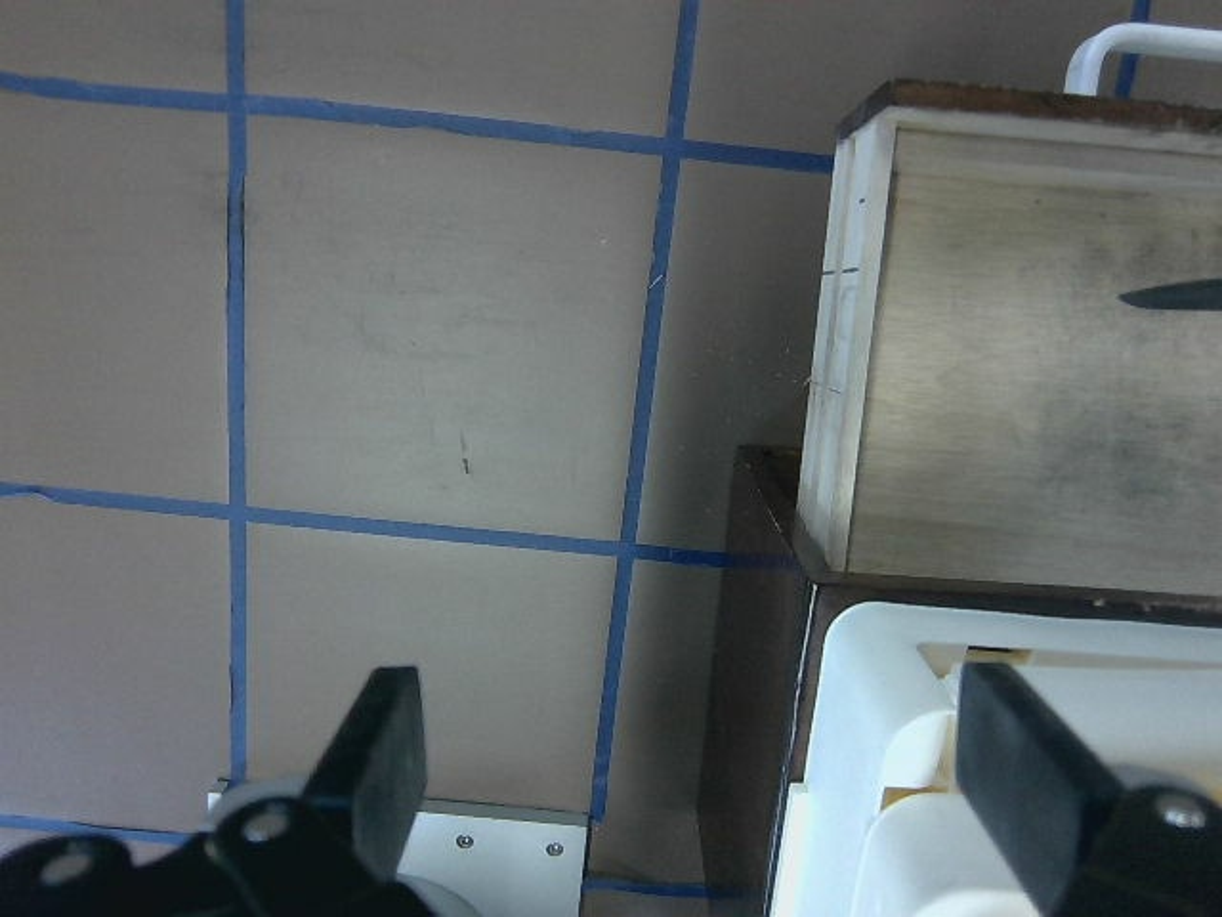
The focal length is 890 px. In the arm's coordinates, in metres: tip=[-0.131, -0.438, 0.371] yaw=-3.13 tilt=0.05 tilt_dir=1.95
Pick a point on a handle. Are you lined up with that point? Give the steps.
Handle: at (1131, 37)
Spot straight below the gripper: (649, 363)
Error right in the image ~ 0.183 m
Error up in the image ~ 0.144 m
Image right, in the arm's axes = (cos(yaw), sin(yaw)) = (cos(-3.13), sin(-3.13)) = (-1.000, -0.012)
Image up, in the arm's axes = (-sin(yaw), cos(yaw)) = (0.012, -1.000)
Move = error right * image right + error up * image up = 0.183 * (-1.000, -0.012) + 0.144 * (0.012, -1.000) = (-0.181, -0.146) m
Target = tip + move = (-0.131, -0.438) + (-0.181, -0.146) = (-0.312, -0.584) m
Length of the move = sqrt((-0.181)**2 + (-0.146)**2) = 0.233 m
Lined up (within 0.02 m)? 0.233 >= 0.02, so no
